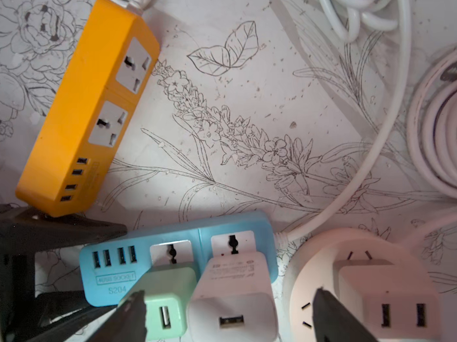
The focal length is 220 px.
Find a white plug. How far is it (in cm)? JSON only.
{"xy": [232, 310], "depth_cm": 11.2}
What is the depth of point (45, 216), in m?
0.17
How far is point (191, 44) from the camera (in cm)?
20.2
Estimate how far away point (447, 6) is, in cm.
18.4
